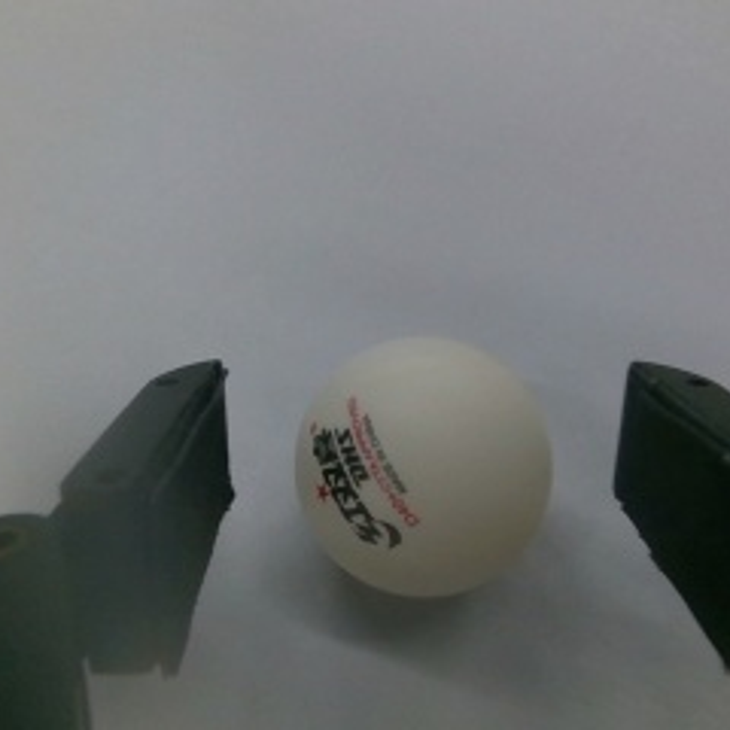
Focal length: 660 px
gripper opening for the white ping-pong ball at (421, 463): 1.5 in.
